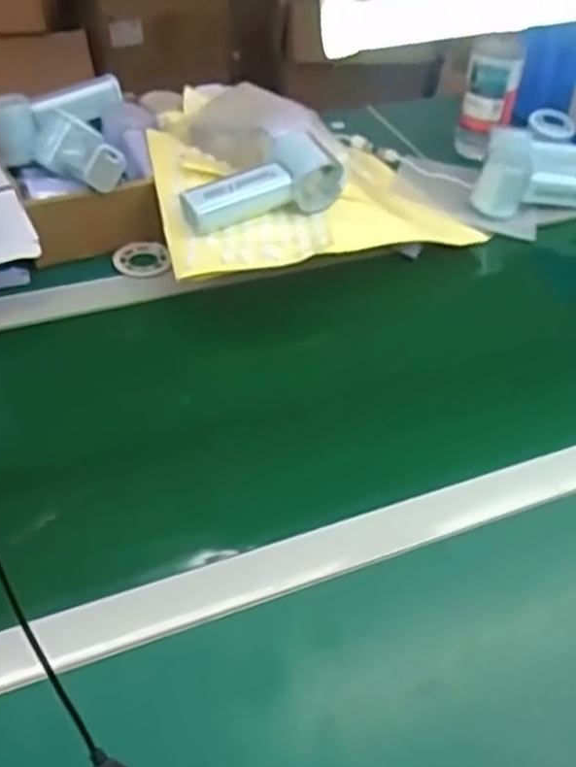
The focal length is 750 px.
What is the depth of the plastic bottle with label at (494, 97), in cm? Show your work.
Edge pixels: (503, 34), (477, 161)
Physical size ~ 15.9 cm
Size in the image = sqrt((503 - 477)**2 + (161 - 34)**2) = 130 px
Depth = focal length * physical size / size in the image = 750 * 15.9 / 130 = 91.7 cm
